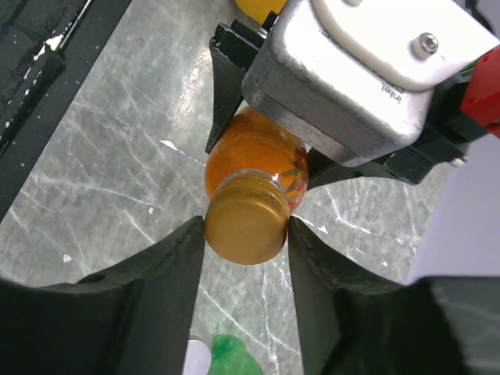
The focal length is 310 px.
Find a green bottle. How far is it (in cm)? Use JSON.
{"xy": [231, 359], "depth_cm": 40.3}
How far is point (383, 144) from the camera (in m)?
0.074
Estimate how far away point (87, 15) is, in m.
0.337
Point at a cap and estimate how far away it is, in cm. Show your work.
Pixel: (248, 211)
Endpoints: (241, 263), (252, 175)
Apparent size = √((252 - 241)² + (263 - 175)²) = 89 px
Physical size ≈ 4.2 cm
Distance from the camera = focal length · physical size / apparent size = 310 · 4.2 / 89 = 14.6 cm
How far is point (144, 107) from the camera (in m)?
0.375
